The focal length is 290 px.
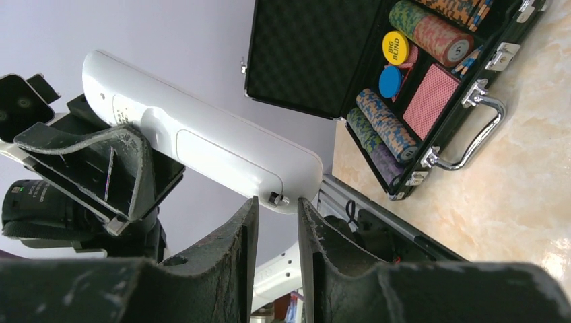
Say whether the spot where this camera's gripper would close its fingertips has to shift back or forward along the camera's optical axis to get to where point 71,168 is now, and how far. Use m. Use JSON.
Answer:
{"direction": "forward", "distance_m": 0.054}

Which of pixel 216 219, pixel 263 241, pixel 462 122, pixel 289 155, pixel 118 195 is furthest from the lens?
pixel 263 241

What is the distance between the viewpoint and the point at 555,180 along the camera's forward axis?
0.275 metres

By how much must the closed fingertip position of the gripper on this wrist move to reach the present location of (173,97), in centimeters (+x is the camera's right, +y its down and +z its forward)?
(-5.4, -5.4, 0.0)

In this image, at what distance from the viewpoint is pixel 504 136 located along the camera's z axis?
32.0cm

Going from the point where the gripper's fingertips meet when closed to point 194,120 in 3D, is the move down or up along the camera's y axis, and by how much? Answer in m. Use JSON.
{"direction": "up", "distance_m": 0.042}

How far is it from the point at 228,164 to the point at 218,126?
0.79 inches

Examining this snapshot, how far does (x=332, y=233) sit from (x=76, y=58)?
683 mm

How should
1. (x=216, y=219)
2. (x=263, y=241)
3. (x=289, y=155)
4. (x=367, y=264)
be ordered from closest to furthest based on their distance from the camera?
(x=367, y=264) < (x=289, y=155) < (x=216, y=219) < (x=263, y=241)

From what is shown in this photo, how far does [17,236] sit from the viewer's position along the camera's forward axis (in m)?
0.259

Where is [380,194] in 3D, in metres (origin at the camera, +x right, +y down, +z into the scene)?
(0.176, 0.058, 0.541)

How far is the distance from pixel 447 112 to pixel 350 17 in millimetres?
240

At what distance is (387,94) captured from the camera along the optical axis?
1.553 feet

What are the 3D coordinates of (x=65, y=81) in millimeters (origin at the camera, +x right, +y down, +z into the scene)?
(-440, -165, 576)

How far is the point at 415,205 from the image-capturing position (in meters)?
0.453

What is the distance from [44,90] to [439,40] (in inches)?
16.09

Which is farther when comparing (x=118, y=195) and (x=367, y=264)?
(x=118, y=195)

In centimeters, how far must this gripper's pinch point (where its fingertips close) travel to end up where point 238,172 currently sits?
2.5

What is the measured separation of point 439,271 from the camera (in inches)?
1.32

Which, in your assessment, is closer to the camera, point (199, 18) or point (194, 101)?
point (194, 101)

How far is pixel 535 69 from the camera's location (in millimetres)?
289

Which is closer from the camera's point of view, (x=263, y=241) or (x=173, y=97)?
(x=173, y=97)

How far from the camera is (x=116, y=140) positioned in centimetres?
16.3

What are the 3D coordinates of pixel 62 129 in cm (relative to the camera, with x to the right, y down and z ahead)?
(-17.2, -2.6, 22.1)

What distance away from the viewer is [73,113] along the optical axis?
227 millimetres

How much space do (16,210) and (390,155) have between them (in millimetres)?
457

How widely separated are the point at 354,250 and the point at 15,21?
741 mm
